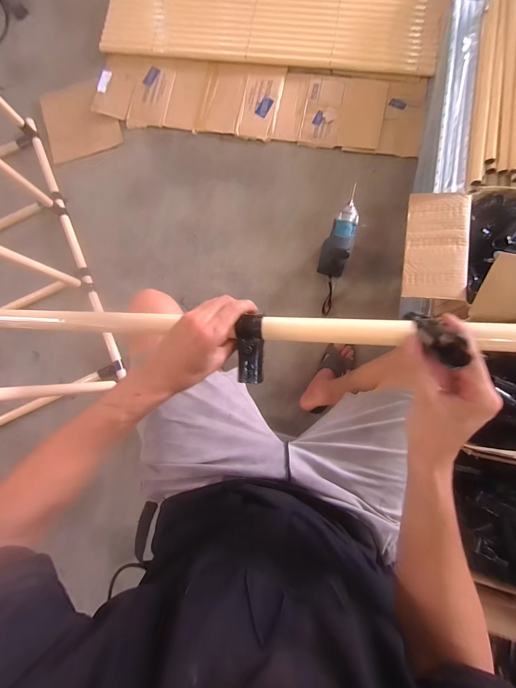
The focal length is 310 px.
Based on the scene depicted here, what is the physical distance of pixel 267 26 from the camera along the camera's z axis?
1086 mm

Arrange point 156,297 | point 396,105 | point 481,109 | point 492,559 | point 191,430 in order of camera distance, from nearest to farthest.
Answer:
1. point 191,430
2. point 156,297
3. point 492,559
4. point 481,109
5. point 396,105

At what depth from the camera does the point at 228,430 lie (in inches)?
19.87

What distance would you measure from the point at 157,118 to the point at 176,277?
59.9 centimetres

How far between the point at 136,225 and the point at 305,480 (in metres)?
0.982

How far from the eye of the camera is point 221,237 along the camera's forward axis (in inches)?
40.89

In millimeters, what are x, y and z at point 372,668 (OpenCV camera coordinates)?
(90, 257, 243)

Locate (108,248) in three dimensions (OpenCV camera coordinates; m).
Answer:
(-0.503, -0.320, 1.033)

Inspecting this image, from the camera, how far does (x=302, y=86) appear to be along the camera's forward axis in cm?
107.0

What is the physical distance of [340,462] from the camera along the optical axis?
49.3 centimetres

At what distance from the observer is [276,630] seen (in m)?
0.265

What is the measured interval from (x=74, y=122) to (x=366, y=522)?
4.794 feet

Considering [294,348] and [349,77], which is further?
[349,77]

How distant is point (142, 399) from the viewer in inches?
13.12

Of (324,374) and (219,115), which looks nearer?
(324,374)

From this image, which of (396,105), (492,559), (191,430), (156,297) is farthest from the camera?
(396,105)

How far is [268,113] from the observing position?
1064mm

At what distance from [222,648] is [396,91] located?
4.806 feet

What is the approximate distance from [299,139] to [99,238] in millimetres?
758

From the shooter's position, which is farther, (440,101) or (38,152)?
(38,152)

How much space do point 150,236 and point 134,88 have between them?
1.873 feet

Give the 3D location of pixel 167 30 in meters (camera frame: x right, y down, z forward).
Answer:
(-0.330, -1.146, 1.122)

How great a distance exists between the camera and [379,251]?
0.975 metres
